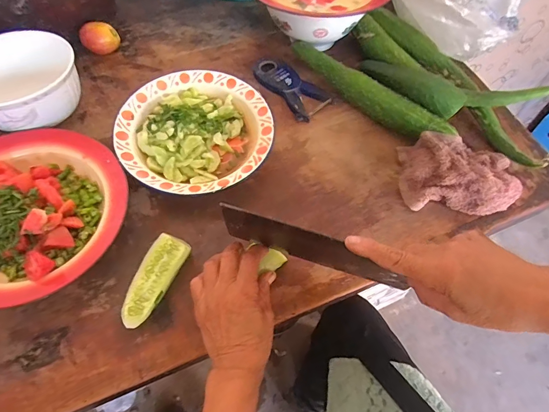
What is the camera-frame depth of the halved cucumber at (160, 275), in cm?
42.7
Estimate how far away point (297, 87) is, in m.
0.588
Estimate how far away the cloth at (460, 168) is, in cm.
49.6
